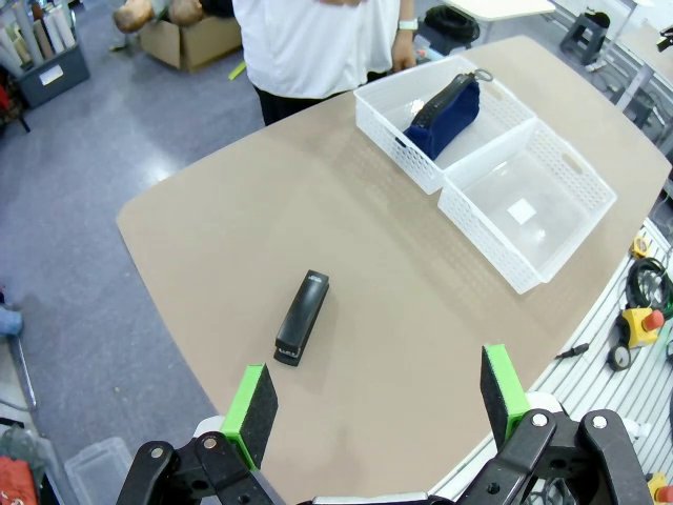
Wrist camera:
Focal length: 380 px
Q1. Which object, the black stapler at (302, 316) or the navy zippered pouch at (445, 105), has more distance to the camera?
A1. Between the black stapler at (302, 316) and the navy zippered pouch at (445, 105), the one lying at greater depth is the navy zippered pouch.

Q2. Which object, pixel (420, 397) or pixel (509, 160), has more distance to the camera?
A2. Between pixel (420, 397) and pixel (509, 160), the one lying at greater depth is pixel (509, 160).

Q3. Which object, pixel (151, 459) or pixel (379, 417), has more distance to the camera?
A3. Between pixel (151, 459) and pixel (379, 417), the one lying at greater depth is pixel (379, 417).

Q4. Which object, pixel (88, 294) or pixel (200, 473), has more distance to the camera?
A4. Between pixel (88, 294) and pixel (200, 473), the one lying at greater depth is pixel (88, 294).

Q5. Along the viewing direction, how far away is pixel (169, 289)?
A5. The range from the camera to pixel (169, 289) is 49.5 centimeters.

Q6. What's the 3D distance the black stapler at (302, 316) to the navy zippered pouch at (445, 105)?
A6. A straight line from the black stapler at (302, 316) to the navy zippered pouch at (445, 105) would be 40.5 centimeters long.

